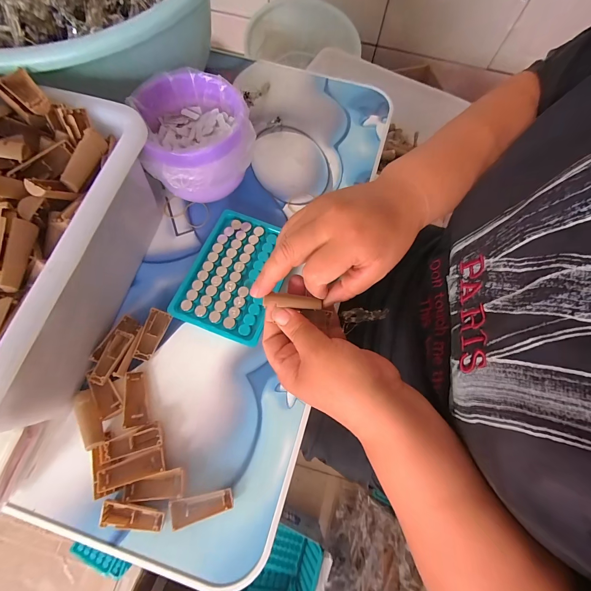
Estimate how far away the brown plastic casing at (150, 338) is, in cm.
29.2
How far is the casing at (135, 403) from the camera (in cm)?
27.2
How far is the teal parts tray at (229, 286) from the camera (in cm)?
31.4
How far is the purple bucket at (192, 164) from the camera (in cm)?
31.9
